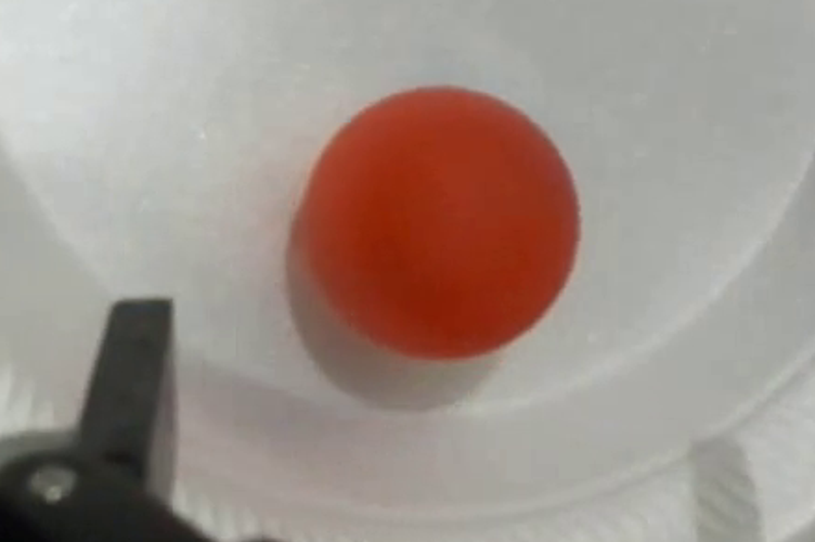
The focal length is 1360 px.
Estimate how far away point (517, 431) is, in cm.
22.3
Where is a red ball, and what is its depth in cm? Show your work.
Position in the image: (439, 225)
Opposite edges: (344, 127), (537, 320)
Size in the image = √((537 - 344)² + (320 - 127)²) = 273 px
Actual size ≈ 3.9 cm
Depth = focal length · actual size / size in the image = 1360 · 3.9 / 273 = 19.4 cm
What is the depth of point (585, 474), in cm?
22.0
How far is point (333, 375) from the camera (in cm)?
21.8
